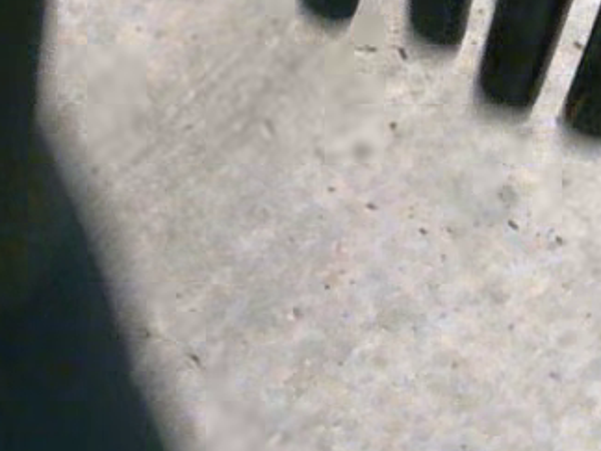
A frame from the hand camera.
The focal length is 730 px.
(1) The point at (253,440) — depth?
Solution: 497 mm
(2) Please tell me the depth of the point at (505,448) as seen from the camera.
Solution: 472 mm
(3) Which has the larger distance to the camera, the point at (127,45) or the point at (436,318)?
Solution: the point at (127,45)
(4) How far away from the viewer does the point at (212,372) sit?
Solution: 510 mm
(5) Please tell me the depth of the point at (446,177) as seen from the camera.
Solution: 513 mm
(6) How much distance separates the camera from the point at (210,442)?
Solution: 501 mm
